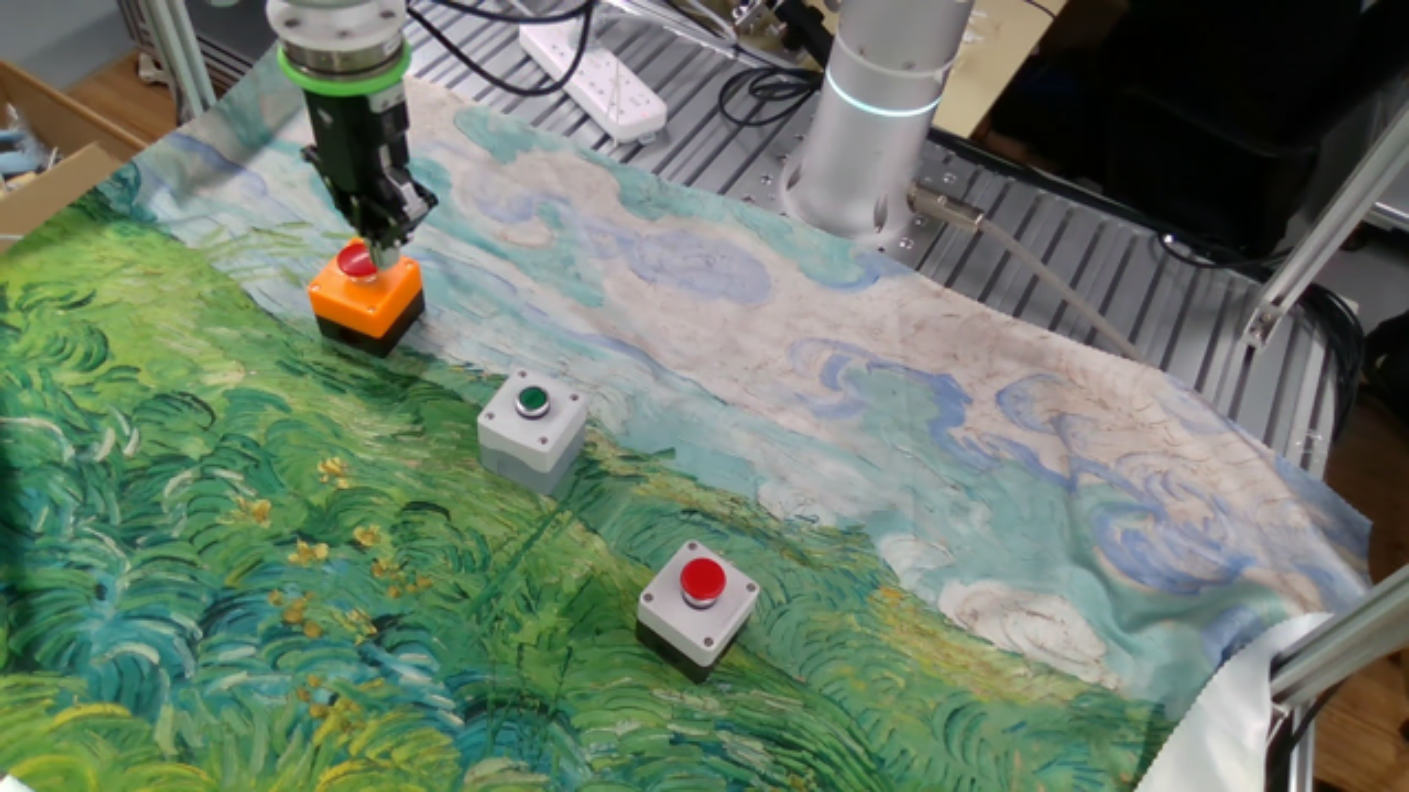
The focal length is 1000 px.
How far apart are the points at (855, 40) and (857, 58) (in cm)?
1.7
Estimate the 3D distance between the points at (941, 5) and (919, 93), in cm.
9.9
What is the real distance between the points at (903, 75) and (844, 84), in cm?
6.6
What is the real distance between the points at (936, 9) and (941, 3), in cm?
0.7
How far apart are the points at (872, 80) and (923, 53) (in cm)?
5.6
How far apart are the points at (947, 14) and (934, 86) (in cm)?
8.7
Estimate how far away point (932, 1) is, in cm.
91.9
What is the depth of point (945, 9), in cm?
93.0
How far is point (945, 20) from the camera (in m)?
0.941
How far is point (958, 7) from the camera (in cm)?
93.6
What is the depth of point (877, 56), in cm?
97.5
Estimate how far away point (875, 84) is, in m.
0.999
